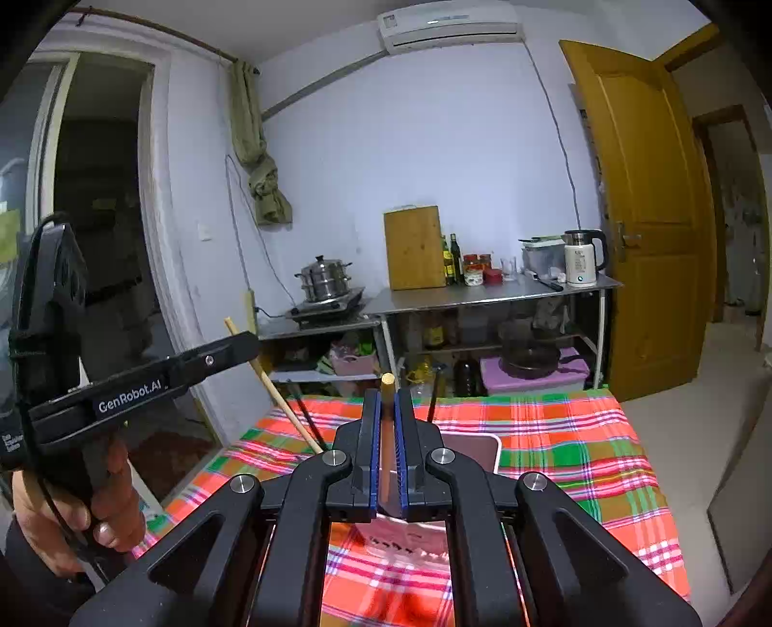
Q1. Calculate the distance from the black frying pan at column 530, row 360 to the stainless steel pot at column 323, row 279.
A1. about 107.2 centimetres

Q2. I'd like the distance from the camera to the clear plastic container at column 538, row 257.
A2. about 129.5 centimetres

